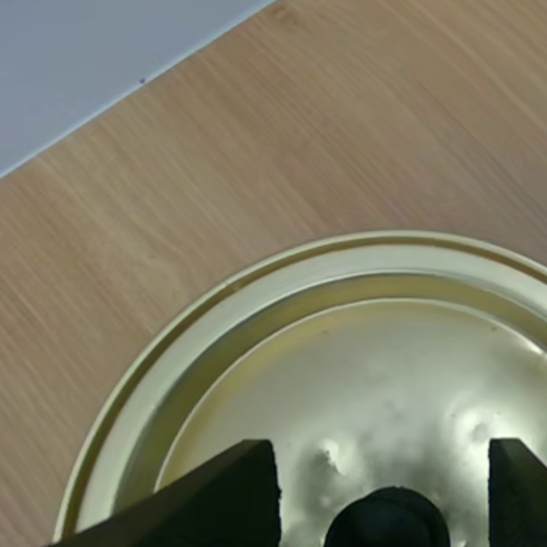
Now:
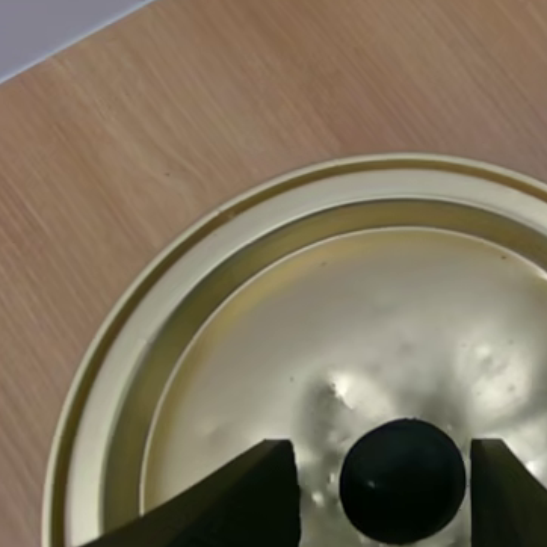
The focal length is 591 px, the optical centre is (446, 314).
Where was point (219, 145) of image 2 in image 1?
[201, 224]
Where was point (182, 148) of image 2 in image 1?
[165, 230]
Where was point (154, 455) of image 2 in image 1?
hidden
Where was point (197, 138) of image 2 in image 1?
[179, 219]
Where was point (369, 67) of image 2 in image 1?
[337, 137]
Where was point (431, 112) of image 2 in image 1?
[399, 174]
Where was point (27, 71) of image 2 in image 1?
[15, 171]
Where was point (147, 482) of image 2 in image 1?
out of view
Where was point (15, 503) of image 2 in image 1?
out of view
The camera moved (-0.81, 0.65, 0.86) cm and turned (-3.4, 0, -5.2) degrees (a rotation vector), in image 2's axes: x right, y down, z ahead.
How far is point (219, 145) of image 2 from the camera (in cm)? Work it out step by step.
Match in image 1: (201, 224)
Lens distortion: small
Corrected for the turn = (201, 224) rotated by (3.4, 0, 5.2) degrees = (209, 166)
Shift in y = 166 - 145 = 21 px
Pixels from centre = 166 - 314 = -148 px
Depth = (focal length · move down - pixels from centre · move ahead) / shift = (591 · 0.65 - (-148) · 0.86) / 21 = (384.15 - (-127.28)) / 21 = 511.43 / 21 = 24.4 cm
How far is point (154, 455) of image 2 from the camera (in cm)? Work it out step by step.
Match in image 1: hidden, so can't triangulate
Estimated depth ≈ 15.3 cm
